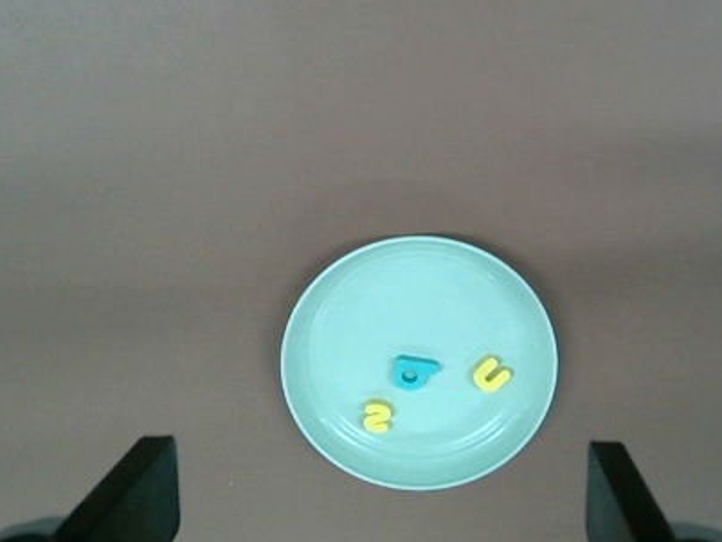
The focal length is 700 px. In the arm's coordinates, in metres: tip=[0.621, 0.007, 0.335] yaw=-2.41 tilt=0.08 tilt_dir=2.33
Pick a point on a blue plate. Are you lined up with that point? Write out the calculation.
Blue plate: pixel (420, 353)
Spot straight below the gripper: (413, 192)
Offset right in the image ~ 0.002 m
Offset up in the image ~ -0.122 m
Image right, in the arm's axes = (cos(yaw), sin(yaw)) = (cos(-2.41), sin(-2.41)) = (-0.744, -0.668)
Image up, in the arm's axes = (-sin(yaw), cos(yaw)) = (0.668, -0.744)
Move = offset right * image right + offset up * image up = 0.002 * (-0.744, -0.668) + (-0.122) * (0.668, -0.744) = (-0.083, 0.089) m
New position = tip + move = (0.621, 0.007) + (-0.083, 0.089) = (0.538, 0.096) m
Distance to move = sqrt((-0.083)**2 + 0.089**2) = 0.122 m
Lined up (within 0.02 m)? 0.122 >= 0.02, so no
